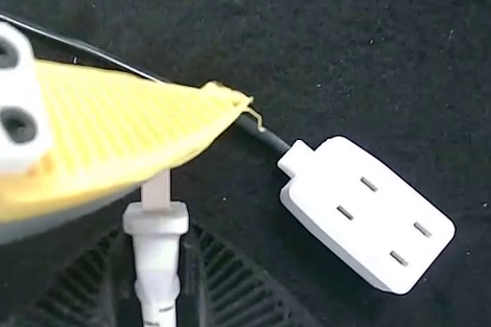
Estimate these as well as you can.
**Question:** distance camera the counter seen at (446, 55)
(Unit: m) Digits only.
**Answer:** 0.176

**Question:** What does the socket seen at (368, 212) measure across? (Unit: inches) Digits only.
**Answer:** 1.3

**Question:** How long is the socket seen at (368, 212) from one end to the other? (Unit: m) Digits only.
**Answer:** 0.057

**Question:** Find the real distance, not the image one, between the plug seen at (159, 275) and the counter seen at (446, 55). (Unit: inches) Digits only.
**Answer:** 5.4

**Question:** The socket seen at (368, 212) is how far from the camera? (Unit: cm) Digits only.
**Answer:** 15.2

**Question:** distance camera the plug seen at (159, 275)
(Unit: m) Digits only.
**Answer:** 0.118

